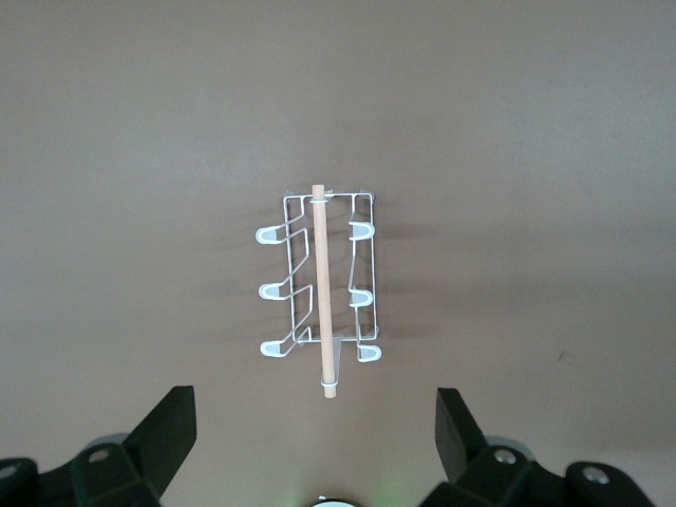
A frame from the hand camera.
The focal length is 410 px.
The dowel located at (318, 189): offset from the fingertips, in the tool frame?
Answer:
left by 1.5 centimetres, then up by 11.1 centimetres, then forward by 29.2 centimetres
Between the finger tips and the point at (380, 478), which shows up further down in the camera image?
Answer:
the point at (380, 478)
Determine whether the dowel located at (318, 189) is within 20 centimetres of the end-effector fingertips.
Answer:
no
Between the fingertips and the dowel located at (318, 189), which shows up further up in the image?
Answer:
the dowel located at (318, 189)
